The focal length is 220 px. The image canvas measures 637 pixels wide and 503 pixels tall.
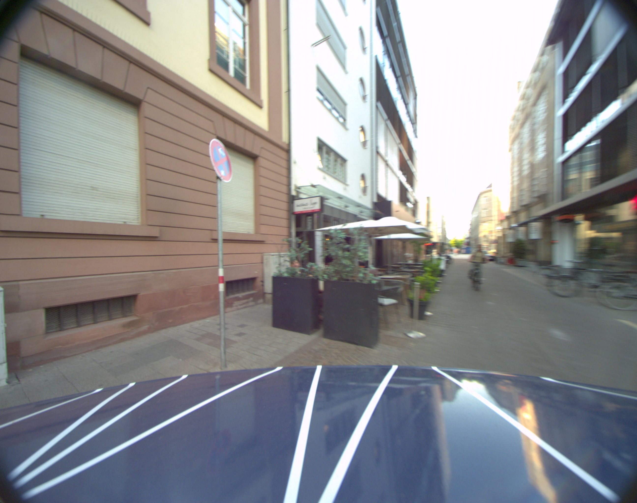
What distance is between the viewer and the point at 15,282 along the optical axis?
2756 mm

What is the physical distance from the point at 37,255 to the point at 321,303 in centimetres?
402

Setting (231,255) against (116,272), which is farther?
(231,255)

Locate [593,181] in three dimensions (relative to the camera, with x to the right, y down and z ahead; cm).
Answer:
(1494, -395, 1222)

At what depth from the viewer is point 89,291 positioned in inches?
129

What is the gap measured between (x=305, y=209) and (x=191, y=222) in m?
3.39

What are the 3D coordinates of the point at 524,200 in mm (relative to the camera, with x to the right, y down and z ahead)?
(23817, -6202, 26030)

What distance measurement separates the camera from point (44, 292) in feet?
9.73

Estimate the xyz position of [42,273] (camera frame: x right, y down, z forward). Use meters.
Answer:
(-3.62, 0.25, 2.93)

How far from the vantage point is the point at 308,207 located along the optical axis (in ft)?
22.9

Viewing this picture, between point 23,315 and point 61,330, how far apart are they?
1.73ft

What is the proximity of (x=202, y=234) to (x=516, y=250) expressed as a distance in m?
22.8

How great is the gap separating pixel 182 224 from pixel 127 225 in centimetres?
84

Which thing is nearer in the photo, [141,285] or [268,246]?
[141,285]

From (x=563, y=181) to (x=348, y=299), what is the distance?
70.6 feet

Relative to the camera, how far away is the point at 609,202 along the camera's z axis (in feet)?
36.5

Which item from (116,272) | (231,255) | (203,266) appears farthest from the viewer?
(231,255)

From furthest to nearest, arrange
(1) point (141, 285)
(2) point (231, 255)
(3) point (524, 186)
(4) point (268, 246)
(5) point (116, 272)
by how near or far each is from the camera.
(3) point (524, 186) > (4) point (268, 246) > (2) point (231, 255) > (1) point (141, 285) > (5) point (116, 272)

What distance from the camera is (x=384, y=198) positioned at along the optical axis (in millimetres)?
16227

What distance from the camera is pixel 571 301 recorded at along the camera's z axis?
263 inches

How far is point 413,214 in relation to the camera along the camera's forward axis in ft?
94.0

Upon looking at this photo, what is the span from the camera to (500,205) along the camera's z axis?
131 feet
